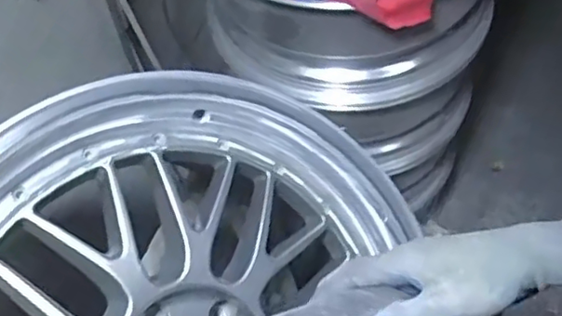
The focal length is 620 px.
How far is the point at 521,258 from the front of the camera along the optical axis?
1.480 ft

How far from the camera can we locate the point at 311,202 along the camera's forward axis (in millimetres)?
645

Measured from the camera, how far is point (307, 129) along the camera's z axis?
613 millimetres

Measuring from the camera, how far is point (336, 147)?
0.622 meters

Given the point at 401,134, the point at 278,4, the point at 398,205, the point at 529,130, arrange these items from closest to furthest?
the point at 398,205, the point at 278,4, the point at 401,134, the point at 529,130

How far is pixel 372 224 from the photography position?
0.652 m

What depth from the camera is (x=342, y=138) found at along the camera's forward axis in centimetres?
61.7

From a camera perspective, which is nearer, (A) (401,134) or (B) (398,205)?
(B) (398,205)

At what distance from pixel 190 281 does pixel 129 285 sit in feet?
0.179

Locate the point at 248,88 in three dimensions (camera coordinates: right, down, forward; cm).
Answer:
(-3.0, -6.7, 58.1)

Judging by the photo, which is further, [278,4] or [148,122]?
[278,4]

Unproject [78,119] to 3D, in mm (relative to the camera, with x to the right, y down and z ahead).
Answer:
(-175, -35, 536)

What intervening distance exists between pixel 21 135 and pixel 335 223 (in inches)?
12.50

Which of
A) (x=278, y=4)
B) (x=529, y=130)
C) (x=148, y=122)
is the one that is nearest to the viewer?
(x=148, y=122)

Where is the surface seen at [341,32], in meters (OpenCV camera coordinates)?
(0.081, -0.172, 0.823)

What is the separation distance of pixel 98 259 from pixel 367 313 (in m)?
0.225

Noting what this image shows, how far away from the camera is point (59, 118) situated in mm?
524

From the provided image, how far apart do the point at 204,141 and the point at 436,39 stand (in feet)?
1.516

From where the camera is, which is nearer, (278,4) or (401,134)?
(278,4)

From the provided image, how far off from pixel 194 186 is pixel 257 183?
17.4 cm

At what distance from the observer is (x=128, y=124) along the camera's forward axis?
0.566 metres

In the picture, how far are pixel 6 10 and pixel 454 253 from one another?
0.604m

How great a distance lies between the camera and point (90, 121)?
542 mm
